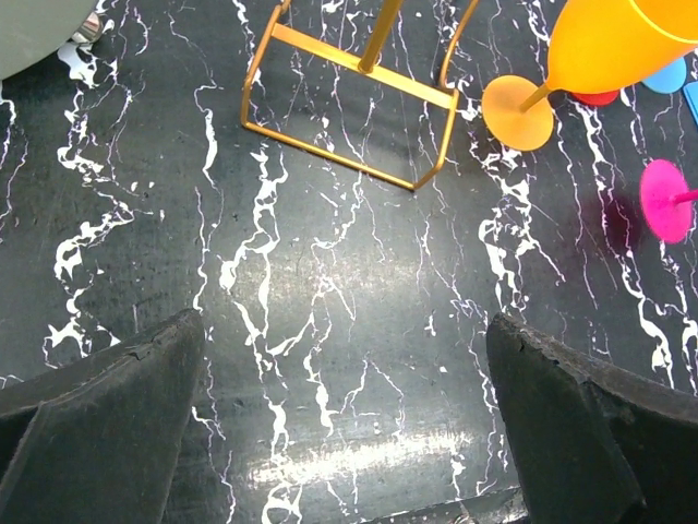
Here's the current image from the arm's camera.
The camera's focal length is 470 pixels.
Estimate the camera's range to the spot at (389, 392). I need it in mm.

353 millimeters

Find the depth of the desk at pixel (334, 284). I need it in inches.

14.2 inches

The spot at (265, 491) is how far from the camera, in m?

0.319 meters

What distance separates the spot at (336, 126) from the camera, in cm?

38.7 centimeters

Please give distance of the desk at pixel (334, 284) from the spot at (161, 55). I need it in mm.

221 millimeters

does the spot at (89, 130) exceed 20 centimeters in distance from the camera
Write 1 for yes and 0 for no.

1

